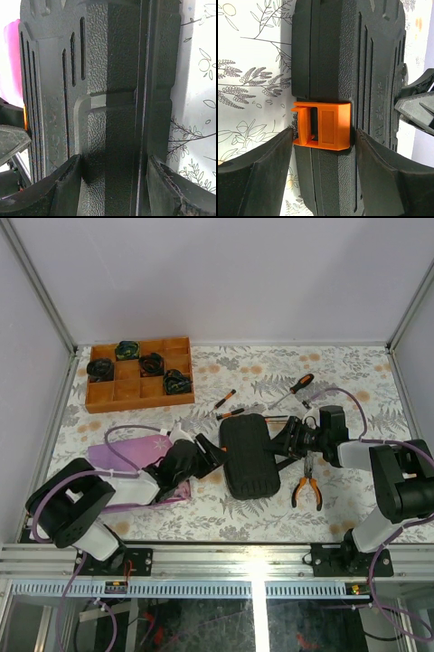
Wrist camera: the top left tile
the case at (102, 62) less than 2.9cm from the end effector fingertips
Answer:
nope
